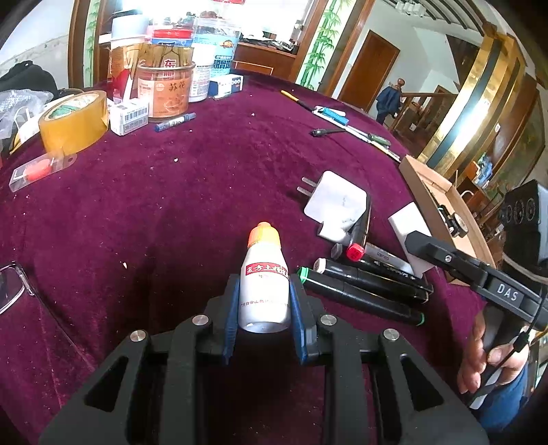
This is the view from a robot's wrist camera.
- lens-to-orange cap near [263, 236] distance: 13.0 centimeters
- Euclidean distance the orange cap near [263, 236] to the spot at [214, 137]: 18.2 centimeters
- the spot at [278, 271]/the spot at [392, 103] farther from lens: the spot at [392, 103]
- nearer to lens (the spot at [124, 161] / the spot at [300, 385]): the spot at [300, 385]
